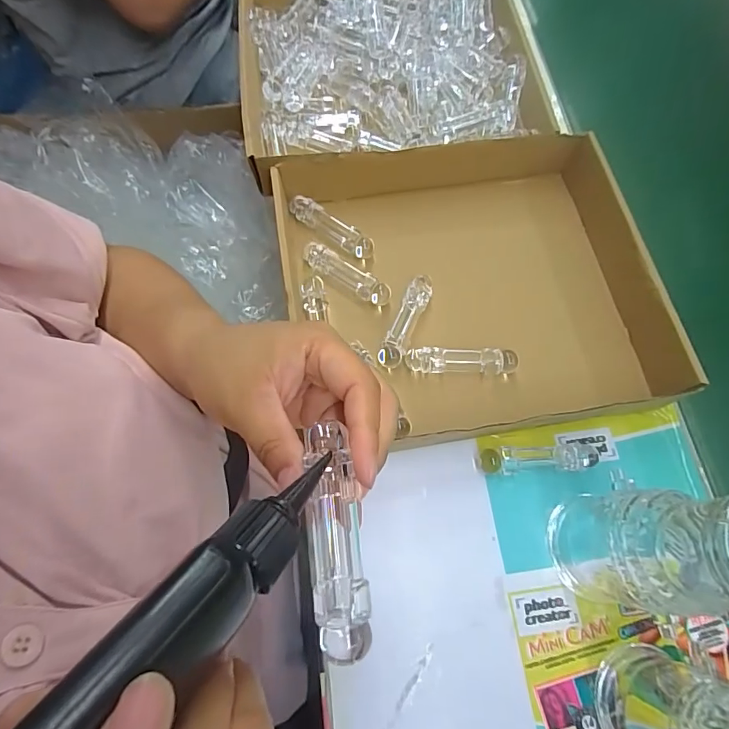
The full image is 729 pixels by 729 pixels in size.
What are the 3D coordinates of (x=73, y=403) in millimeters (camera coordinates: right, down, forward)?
(-145, 19, 231)

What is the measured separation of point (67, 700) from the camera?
10.2 centimetres

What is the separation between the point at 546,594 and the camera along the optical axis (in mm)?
359

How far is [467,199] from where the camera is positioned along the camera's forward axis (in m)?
0.48

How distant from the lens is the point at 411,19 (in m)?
0.51

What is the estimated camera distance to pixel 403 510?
0.38m

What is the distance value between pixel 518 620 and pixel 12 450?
347mm

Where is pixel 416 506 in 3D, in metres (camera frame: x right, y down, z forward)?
(0.043, 0.118, 0.384)

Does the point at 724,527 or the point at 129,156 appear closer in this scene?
the point at 724,527

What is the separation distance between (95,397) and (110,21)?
71.3cm

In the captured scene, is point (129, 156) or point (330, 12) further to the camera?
point (129, 156)

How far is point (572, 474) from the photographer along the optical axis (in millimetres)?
386

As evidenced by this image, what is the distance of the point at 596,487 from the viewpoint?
0.38 meters

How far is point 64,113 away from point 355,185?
1.503 ft

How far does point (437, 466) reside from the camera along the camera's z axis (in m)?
0.39

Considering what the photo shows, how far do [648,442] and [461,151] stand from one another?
31.8cm

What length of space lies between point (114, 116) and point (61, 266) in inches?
20.34

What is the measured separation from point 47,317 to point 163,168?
1.787 feet

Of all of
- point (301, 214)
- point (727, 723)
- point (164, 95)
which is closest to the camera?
point (727, 723)

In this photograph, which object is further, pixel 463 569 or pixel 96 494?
pixel 463 569

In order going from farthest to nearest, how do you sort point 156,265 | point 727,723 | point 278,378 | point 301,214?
point 301,214, point 156,265, point 727,723, point 278,378

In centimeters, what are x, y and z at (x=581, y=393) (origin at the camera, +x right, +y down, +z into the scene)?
(19.2, 2.6, 41.1)

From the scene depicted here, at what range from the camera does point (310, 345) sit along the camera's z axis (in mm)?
215
